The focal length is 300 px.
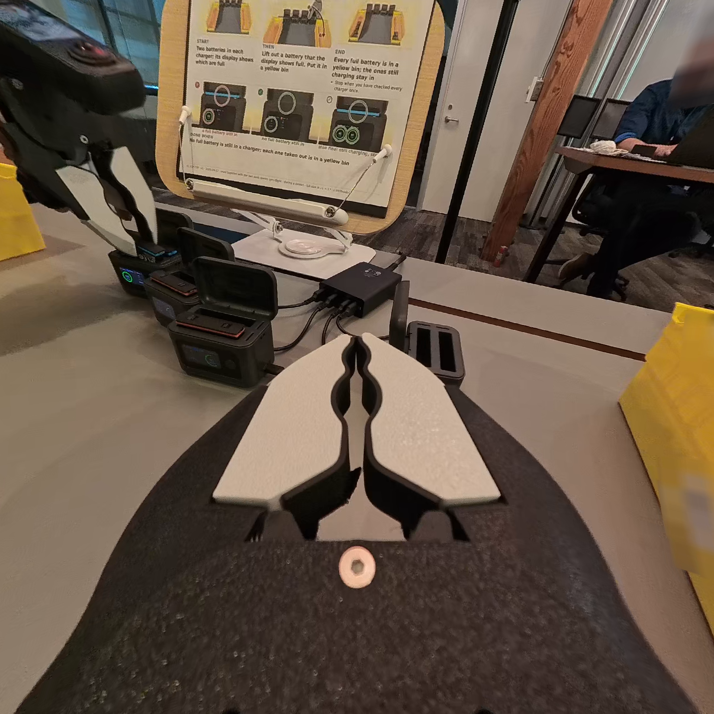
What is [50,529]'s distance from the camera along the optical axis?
0.557ft

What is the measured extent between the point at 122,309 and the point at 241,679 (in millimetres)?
405

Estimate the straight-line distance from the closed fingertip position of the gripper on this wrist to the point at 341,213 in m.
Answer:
0.26

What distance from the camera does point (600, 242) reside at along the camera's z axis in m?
3.38

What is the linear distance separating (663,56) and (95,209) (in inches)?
184.72

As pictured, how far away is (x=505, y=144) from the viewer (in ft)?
10.10

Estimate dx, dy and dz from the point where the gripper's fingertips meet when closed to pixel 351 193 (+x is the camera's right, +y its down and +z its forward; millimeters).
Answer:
(-6, -180, 201)

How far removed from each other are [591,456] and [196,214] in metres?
0.76

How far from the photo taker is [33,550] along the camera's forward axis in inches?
6.35

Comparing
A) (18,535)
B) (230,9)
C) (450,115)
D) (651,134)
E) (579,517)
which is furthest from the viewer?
(450,115)

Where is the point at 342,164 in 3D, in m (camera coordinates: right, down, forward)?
(-0.017, -0.221, 0.344)

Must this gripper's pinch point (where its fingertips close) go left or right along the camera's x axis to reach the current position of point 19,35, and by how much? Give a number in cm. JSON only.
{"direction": "left", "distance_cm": 20.7}

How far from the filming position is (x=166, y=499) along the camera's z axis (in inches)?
2.50

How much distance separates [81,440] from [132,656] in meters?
0.24

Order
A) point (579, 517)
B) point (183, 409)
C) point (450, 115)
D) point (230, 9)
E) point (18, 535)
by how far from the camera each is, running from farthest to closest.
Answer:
point (450, 115) → point (230, 9) → point (183, 409) → point (18, 535) → point (579, 517)

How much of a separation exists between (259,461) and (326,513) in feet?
0.07

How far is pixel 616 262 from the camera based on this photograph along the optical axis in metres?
1.81

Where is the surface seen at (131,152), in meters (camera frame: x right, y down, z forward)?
(-0.219, -0.199, 0.291)

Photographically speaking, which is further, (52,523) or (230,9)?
(230,9)

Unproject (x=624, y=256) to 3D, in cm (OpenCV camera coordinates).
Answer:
(162.9, -61.2, 182.2)

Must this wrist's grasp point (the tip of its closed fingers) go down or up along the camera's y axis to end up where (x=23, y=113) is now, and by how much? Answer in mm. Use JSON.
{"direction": "up", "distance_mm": 169}

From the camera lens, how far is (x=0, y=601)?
0.476 ft

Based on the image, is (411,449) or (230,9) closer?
(411,449)

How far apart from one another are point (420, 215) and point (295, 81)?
3521mm

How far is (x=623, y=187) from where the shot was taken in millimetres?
1246

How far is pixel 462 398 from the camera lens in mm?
90

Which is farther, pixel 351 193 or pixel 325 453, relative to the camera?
pixel 351 193
